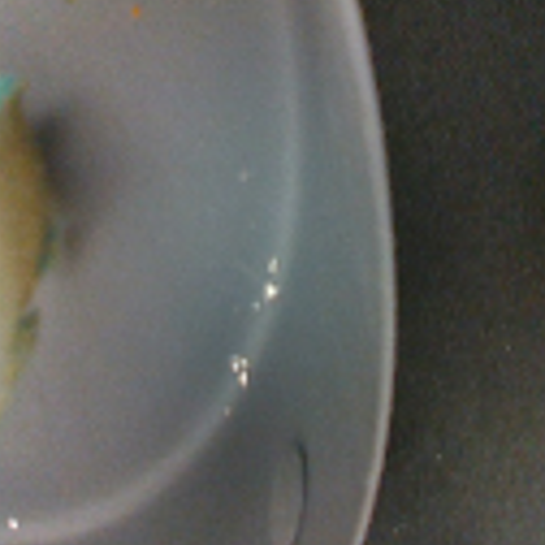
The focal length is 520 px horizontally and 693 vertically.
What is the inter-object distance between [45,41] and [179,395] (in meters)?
0.043

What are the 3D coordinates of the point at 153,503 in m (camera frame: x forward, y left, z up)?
(0.088, 0.020, -0.029)

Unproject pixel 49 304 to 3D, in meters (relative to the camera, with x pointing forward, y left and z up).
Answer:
(0.071, 0.030, -0.003)

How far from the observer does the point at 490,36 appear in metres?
0.065

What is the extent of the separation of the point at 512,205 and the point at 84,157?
0.059 metres

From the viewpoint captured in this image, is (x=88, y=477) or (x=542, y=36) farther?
(x=88, y=477)

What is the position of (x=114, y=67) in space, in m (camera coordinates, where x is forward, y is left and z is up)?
(0.067, 0.020, 0.020)

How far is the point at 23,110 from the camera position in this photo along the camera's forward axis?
0.221 ft

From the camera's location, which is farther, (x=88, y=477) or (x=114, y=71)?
(x=88, y=477)

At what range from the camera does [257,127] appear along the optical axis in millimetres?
69

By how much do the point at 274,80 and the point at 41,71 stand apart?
30 millimetres

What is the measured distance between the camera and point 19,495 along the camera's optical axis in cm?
9.6

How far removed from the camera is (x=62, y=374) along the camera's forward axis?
85mm

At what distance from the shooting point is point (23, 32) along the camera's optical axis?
67 millimetres

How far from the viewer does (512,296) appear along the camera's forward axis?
0.259ft

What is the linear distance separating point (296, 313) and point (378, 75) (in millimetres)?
25

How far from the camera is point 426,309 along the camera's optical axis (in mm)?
80

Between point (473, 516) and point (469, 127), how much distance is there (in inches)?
2.20

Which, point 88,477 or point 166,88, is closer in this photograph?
point 166,88

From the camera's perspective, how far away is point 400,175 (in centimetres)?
7.2
